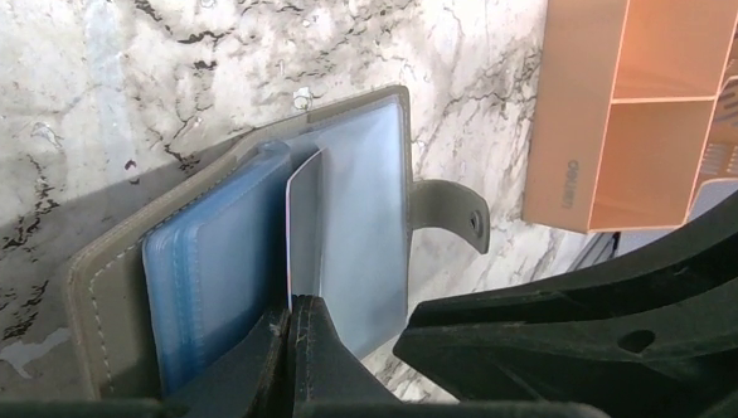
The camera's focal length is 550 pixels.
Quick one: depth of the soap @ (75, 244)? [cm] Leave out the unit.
Soap not visible
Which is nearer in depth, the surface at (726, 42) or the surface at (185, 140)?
surface at (185, 140)
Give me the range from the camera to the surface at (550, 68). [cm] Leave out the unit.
34.0
